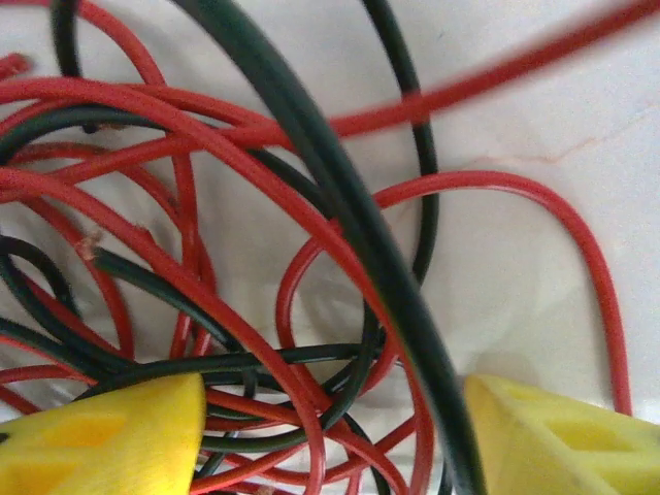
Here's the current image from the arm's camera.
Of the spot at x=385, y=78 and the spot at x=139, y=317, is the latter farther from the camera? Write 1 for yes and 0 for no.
1

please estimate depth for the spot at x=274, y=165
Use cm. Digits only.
7.2

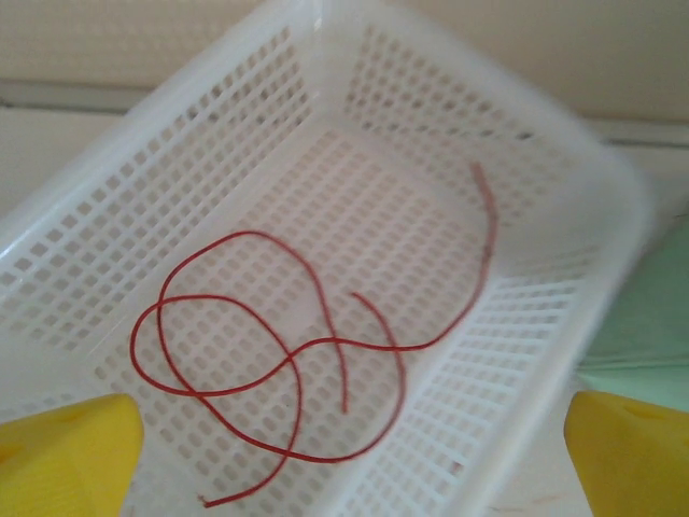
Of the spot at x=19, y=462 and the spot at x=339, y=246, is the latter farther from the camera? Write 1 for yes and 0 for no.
1

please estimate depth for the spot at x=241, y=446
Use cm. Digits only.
27.6

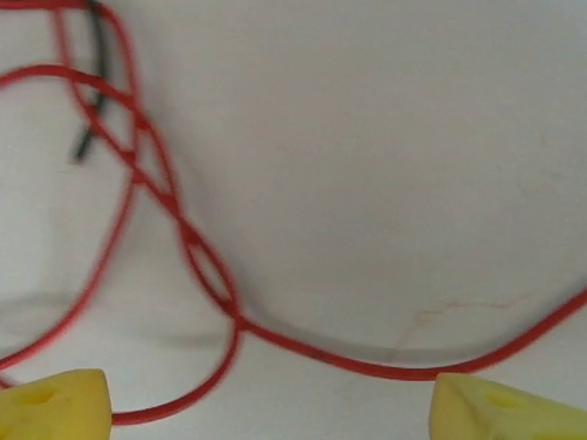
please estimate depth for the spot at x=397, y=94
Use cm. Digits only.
14.4

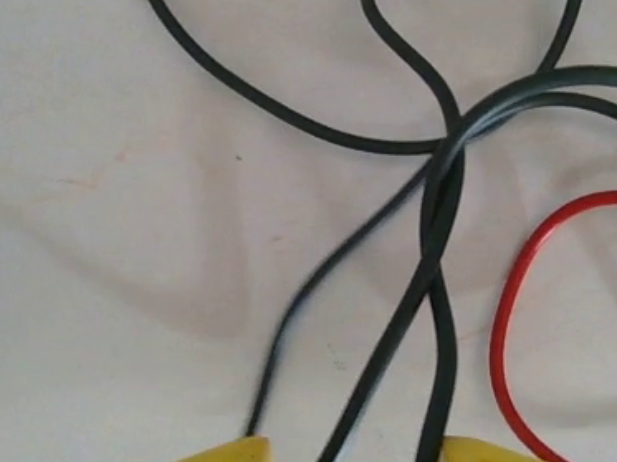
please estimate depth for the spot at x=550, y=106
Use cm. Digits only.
14.9

